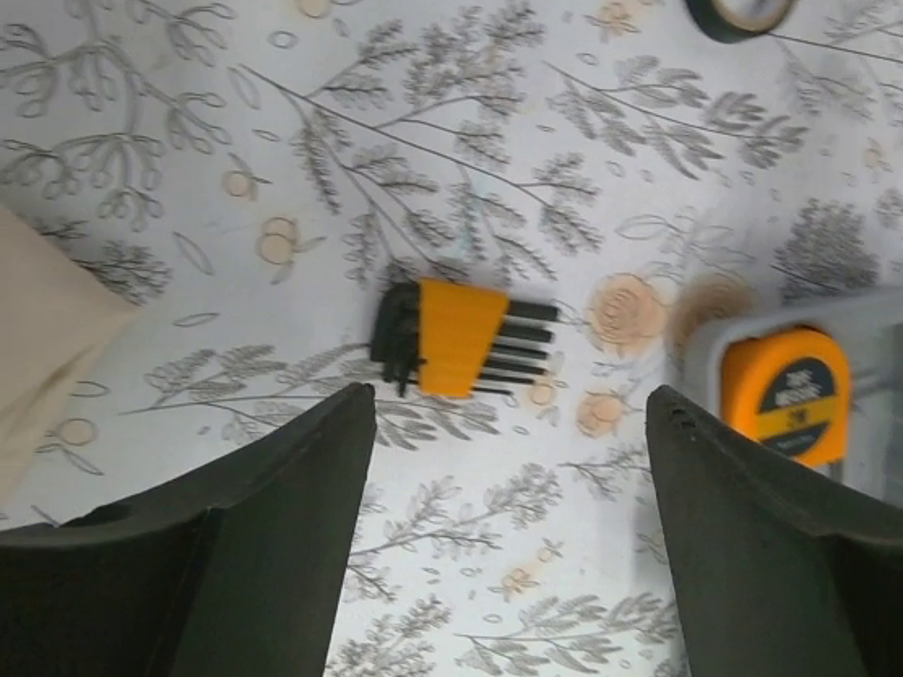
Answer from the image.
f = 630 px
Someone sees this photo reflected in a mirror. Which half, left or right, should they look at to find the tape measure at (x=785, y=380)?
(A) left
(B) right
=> (A)
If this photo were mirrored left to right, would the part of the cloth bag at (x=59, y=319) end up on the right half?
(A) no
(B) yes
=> (B)
